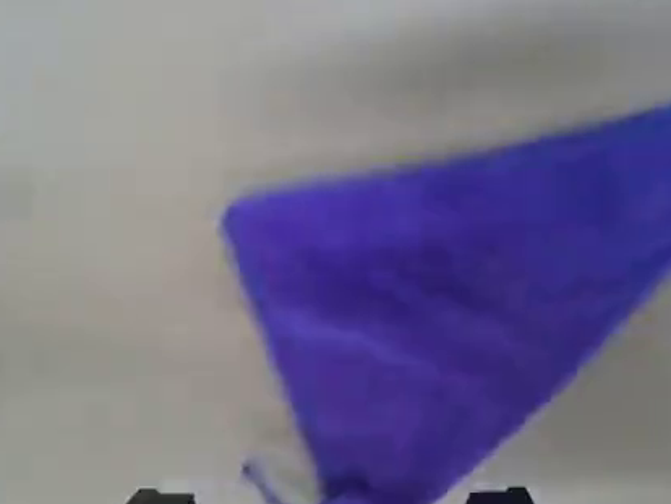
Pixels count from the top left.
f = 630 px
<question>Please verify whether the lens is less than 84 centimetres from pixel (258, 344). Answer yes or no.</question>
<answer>Yes.</answer>
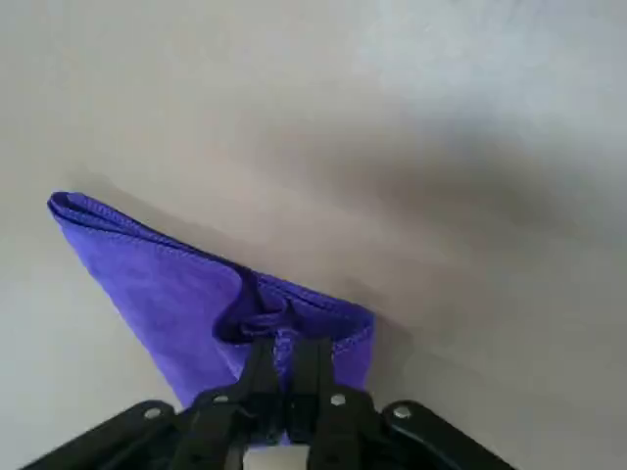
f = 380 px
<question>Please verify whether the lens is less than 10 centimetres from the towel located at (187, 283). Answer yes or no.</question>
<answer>No.</answer>
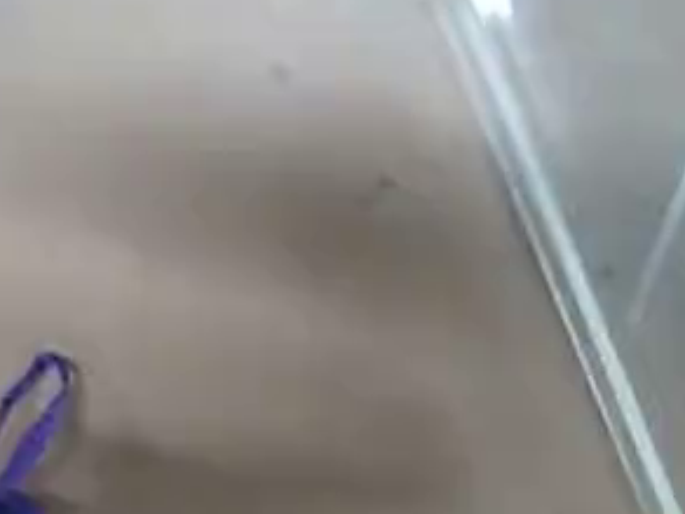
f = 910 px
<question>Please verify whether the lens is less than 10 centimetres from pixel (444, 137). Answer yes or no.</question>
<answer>No.</answer>
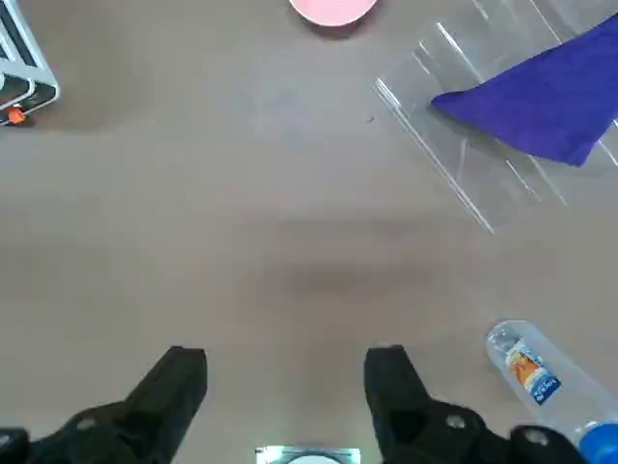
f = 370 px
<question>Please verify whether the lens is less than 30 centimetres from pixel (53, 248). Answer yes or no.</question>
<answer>No.</answer>
